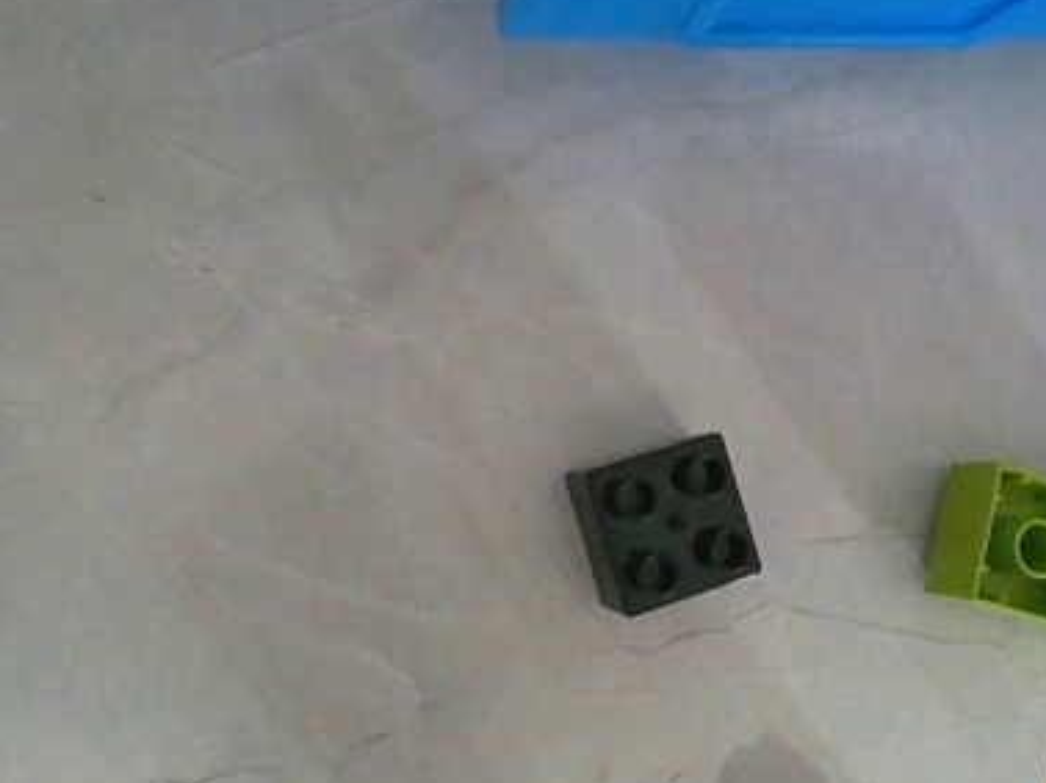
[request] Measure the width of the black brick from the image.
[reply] 3.4 centimeters
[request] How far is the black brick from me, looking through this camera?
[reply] 22.7 centimeters
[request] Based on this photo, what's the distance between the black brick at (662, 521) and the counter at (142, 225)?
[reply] 12.7 centimeters
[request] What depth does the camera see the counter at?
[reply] 23.3 centimeters
